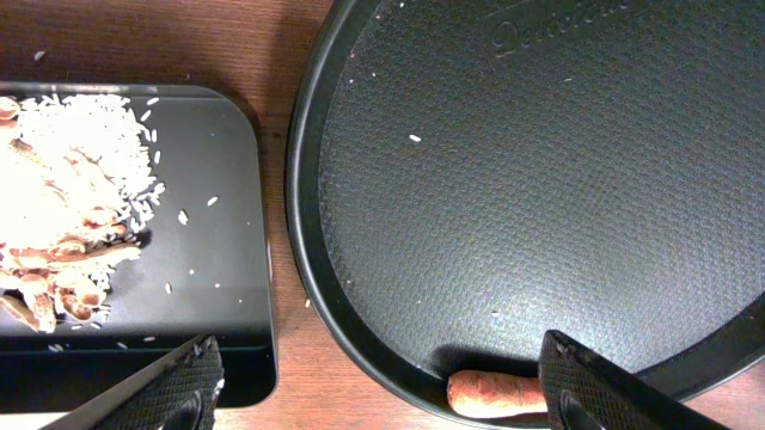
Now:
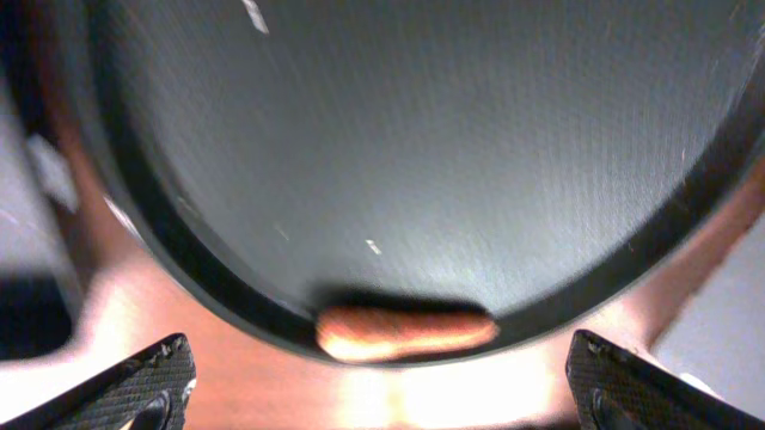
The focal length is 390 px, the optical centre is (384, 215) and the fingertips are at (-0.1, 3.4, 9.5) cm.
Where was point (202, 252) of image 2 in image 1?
[365, 331]
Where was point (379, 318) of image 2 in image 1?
[502, 380]
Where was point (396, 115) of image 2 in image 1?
[519, 201]
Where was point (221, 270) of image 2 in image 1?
[376, 343]
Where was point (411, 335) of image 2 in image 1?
[532, 398]
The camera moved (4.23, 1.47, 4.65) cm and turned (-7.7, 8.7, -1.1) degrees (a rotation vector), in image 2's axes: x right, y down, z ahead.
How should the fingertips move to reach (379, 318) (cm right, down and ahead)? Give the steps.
In image 1: (502, 380)
Lens distortion: small
With the camera's turn undone = (502, 380) rotated by (7.7, -8.7, 1.1) degrees = (433, 318)
Disparity in x = 433 − 379 = 54 px
Pixels from centre = 433 − 384 = 49 px
Depth = (focal length × move right − pixels from centre × move ahead) ÷ disparity = (390 × 4.23 − 49 × 4.65) ÷ 54 = (1649.7 − 227.85) ÷ 54 = 1421.85 ÷ 54 = 26.3 cm
Right of the camera = (x − centre x) × depth ÷ focal length = (379 − 384) × 26.3 ÷ 390 = -0.3 cm
Down from the camera = (y − centre y) × depth ÷ focal length = (318 − 215) × 26.3 ÷ 390 = 6.9 cm
Offset = (right, down, depth) − fingertips = (-0.3, 6.9, 26.3) − (-0.1, 3.4, 9.5) = (-0.2, 3.5, 16.8) cm
Between the fingers? no
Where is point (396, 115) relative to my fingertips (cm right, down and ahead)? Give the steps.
In image 1: (519, 201)
Lens distortion: small
With the camera's turn undone = (519, 201) rotated by (7.7, -8.7, 1.1) degrees = (458, 151)
Disparity in x = 458 − 396 = 62 px
Pixels from centre = 458 − 384 = 74 px
Depth = (focal length × move right − pixels from centre × move ahead) ÷ disparity = (390 × 4.23 − 74 × 4.65) ÷ 62 = (1649.7 − 344.1) ÷ 62 = 1305.6 ÷ 62 = 21.1 cm
Right of the camera = (x − centre x) × depth ÷ focal length = (396 − 384) × 21.1 ÷ 390 = 0.6 cm
Down from the camera = (y − centre y) × depth ÷ focal length = (115 − 215) × 21.1 ÷ 390 = -5.4 cm
Offset = (right, down, depth) − fingertips = (0.6, -5.4, 21.1) − (-0.1, 3.4, 9.5) = (0.7, -8.8, 11.6) cm
Between the fingers? no
